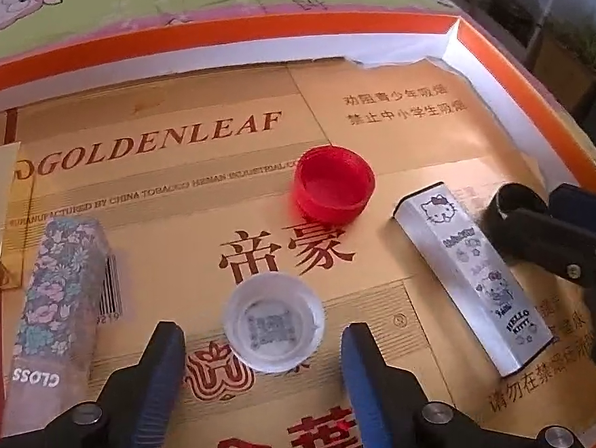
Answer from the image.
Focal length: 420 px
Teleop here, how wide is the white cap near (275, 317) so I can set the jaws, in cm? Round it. The white cap near (275, 317): about 3 centimeters.
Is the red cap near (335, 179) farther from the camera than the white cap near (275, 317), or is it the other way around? The red cap, I'd say.
